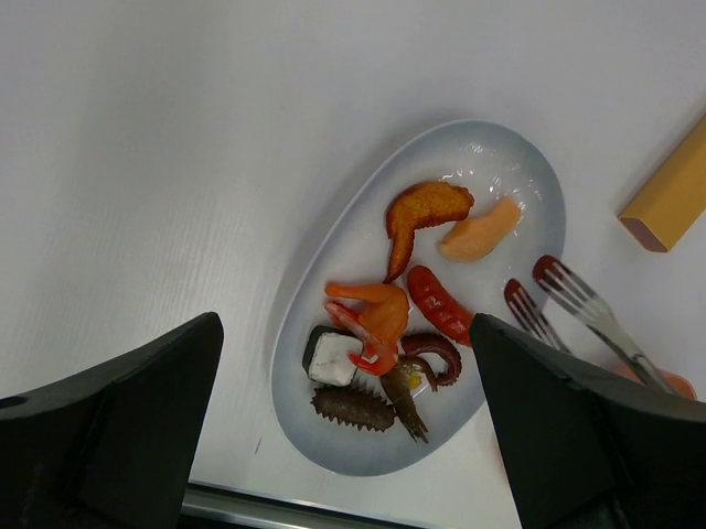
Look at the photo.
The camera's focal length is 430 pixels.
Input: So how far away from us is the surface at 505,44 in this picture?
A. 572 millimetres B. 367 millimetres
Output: B.
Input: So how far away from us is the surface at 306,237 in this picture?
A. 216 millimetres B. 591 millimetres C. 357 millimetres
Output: C.
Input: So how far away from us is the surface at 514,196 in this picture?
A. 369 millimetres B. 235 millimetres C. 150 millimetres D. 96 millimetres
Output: A.
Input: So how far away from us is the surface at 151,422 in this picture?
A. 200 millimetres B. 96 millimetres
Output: B.
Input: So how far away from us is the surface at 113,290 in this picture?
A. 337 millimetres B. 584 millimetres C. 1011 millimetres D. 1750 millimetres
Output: A.
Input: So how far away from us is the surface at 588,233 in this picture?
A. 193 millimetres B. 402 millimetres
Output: B.
